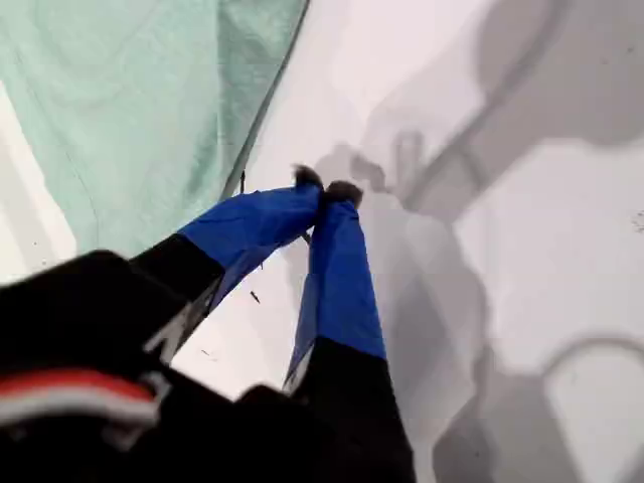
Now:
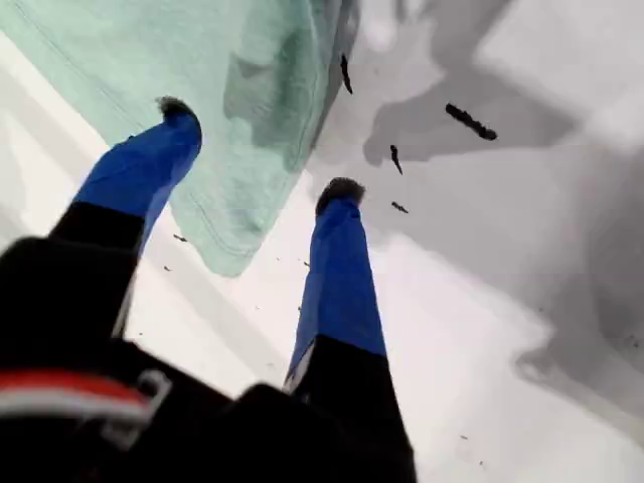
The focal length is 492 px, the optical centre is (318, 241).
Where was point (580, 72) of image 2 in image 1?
[369, 238]
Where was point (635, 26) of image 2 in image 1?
[399, 223]
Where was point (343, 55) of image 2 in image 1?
[243, 173]
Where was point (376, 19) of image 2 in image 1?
[268, 160]
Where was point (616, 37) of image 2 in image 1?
[390, 226]
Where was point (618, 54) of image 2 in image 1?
[389, 236]
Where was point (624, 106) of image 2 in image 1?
[388, 267]
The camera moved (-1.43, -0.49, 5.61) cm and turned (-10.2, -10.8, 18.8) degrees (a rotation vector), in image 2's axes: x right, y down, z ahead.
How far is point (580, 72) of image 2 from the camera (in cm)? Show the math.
Match in image 1: (369, 238)
Lens distortion: small
Without the rotation = (369, 238) rotated by (10.2, 10.8, -18.8) degrees = (448, 116)
Shift in x = 448 - 580 = -132 px
Pixels from centre = 448 - 318 = 130 px
Depth = (focal length * move right - pixels from centre * move ahead) / shift = (492 * (-1.43) - 130 * 5.61) / (-132) = (-703.56 - 729.3) / (-132) = -1432.86 / (-132) = 10.9 cm
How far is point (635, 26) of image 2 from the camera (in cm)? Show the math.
Match in image 1: (399, 223)
Lens distortion: small
Without the rotation = (399, 223) rotated by (10.2, 10.8, -18.8) degrees = (475, 89)
Shift in x = 475 - 635 = -160 px
Pixels from centre = 475 - 318 = 157 px
Depth = (focal length * move right - pixels from centre * move ahead) / shift = (492 * (-1.43) - 157 * 5.61) / (-160) = (-703.56 - 880.77) / (-160) = -1584.33 / (-160) = 9.9 cm
